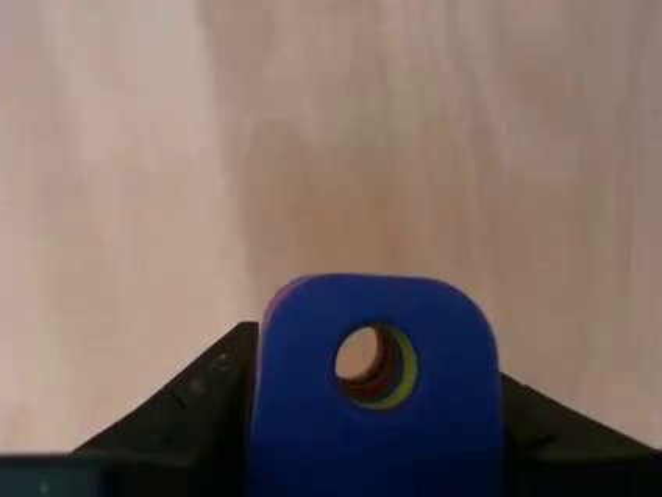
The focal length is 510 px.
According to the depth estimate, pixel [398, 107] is 5.4in from the camera.
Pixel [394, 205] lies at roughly 5.7in from the camera.
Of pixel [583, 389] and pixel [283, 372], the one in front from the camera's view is pixel [283, 372].
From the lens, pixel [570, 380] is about 6.0in away.
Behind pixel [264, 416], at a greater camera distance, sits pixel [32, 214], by 3.8in.
